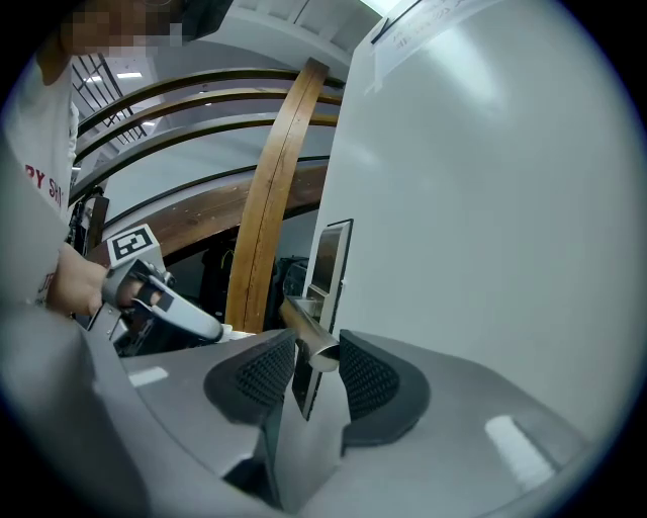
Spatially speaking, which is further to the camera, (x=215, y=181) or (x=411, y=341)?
(x=215, y=181)

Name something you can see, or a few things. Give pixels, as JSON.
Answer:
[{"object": "handle", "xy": [300, 327]}]

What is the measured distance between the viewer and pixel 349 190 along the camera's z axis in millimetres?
231

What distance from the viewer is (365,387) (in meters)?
0.075

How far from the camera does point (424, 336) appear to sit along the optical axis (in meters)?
0.097

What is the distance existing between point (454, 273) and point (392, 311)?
0.203 ft

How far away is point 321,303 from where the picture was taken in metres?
0.204

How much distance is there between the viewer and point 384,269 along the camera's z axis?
0.477 ft

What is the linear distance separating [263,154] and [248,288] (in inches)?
21.20

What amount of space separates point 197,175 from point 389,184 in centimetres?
248.4

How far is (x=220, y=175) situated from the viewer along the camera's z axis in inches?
66.52

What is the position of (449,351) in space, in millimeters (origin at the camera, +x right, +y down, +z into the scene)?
(86, 64, 77)

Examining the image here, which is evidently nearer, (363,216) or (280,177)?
(363,216)

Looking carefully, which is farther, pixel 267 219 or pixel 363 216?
pixel 267 219

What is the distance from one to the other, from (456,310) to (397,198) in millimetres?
116

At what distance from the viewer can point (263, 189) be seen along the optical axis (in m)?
0.547

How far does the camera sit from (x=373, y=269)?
15.9 centimetres

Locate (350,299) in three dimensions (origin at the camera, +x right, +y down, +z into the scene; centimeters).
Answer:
(3.3, 5.2, 18.3)
